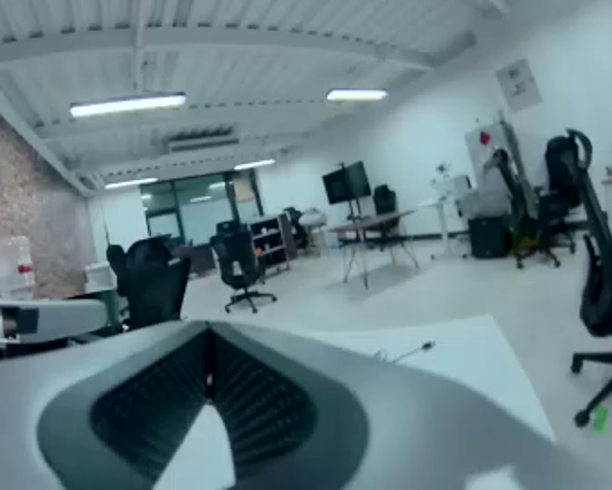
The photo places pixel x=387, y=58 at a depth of 3.3m.
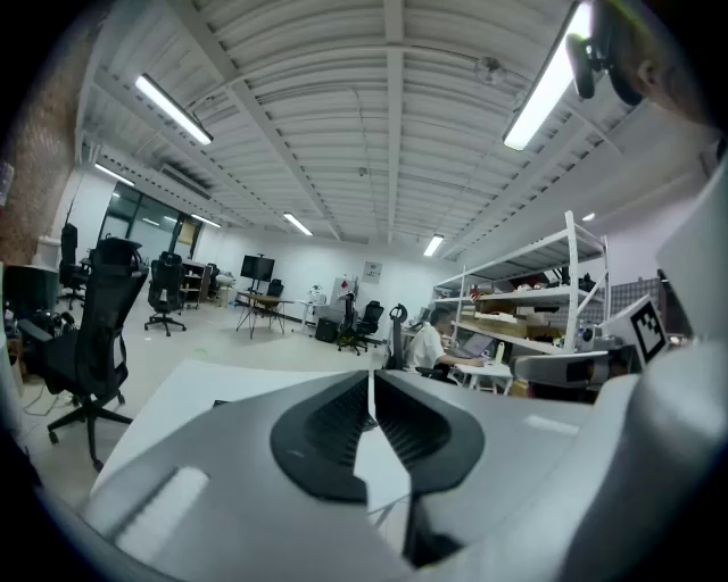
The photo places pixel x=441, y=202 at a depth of 2.6m.
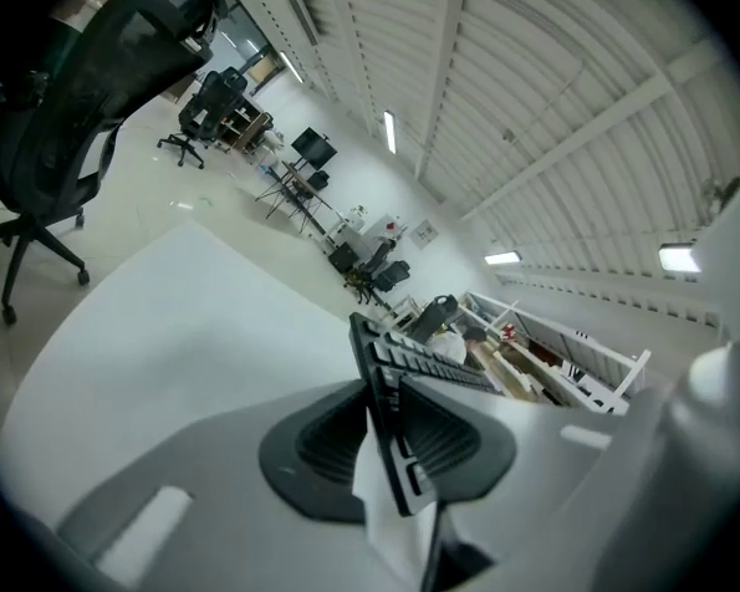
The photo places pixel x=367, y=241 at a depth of 3.9m.
